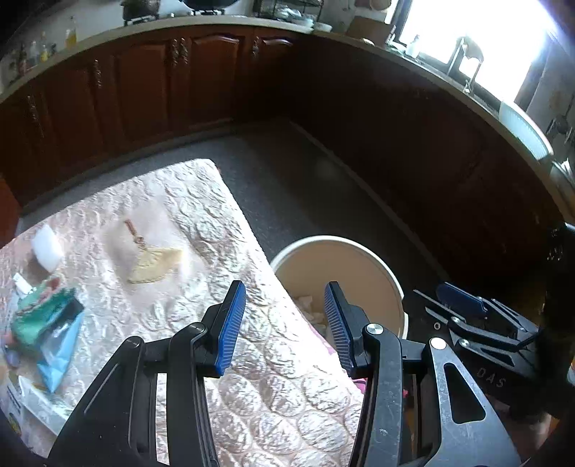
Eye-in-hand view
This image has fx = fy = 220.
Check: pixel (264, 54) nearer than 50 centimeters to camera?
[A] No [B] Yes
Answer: A
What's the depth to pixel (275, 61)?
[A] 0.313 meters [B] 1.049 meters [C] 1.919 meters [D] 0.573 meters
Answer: B
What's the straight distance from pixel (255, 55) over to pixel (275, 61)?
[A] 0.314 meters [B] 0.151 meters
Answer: B
